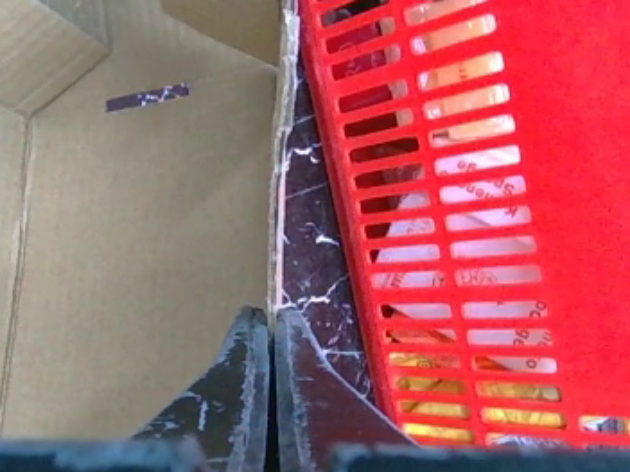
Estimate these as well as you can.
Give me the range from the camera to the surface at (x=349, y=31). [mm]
Depth: 371 mm.
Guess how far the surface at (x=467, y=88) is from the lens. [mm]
That's 344 mm.
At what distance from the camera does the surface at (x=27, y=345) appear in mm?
Depth: 199 mm.
